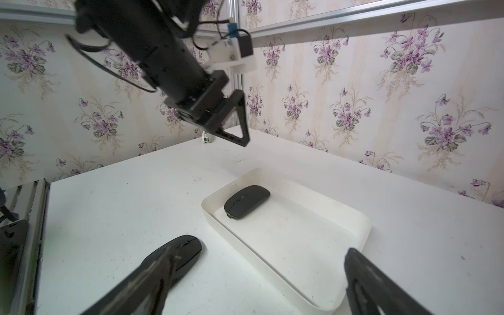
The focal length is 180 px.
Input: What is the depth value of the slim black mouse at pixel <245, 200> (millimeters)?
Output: The slim black mouse at pixel <245, 200> is at a depth of 382 mm.
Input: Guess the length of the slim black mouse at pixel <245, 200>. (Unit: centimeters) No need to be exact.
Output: End to end, the slim black mouse at pixel <245, 200> spans about 10 cm.
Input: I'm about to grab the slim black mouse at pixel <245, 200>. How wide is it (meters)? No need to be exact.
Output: The physical width of the slim black mouse at pixel <245, 200> comes out to 0.05 m.
